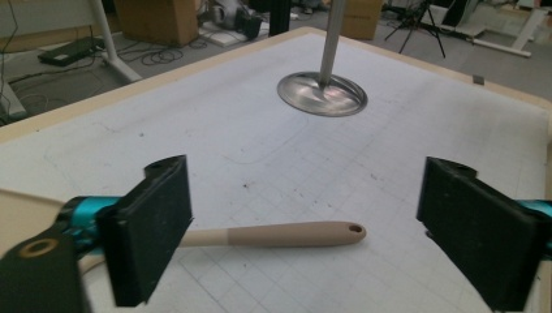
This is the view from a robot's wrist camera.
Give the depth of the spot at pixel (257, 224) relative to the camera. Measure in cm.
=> 25.9 centimetres
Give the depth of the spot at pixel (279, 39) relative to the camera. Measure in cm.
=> 69.4 centimetres
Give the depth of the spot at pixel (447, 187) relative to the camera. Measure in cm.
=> 8.3 centimetres
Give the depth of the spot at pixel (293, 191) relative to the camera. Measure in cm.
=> 29.5 centimetres
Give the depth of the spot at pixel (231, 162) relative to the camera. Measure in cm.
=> 32.2 centimetres
